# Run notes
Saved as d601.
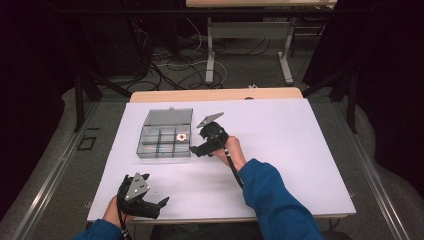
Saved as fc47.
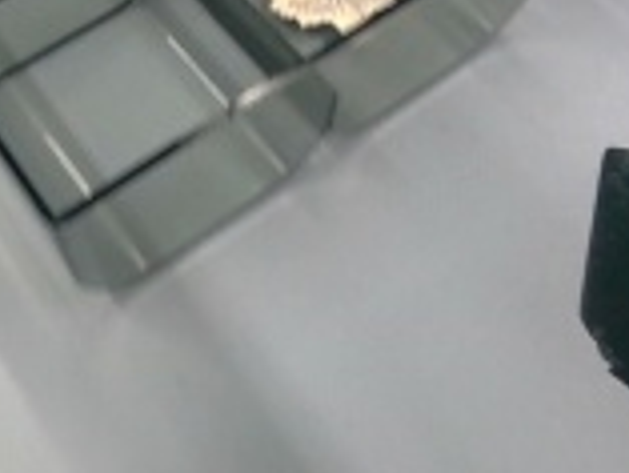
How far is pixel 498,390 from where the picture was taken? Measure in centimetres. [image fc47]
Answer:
Around 17.5 centimeters
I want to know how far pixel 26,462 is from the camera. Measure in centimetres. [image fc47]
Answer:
Around 16.2 centimeters
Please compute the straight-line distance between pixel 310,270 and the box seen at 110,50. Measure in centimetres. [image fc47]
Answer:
Around 7.0 centimeters
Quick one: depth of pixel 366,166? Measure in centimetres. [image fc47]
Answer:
Around 19.3 centimeters
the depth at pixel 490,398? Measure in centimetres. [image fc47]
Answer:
Around 17.5 centimeters
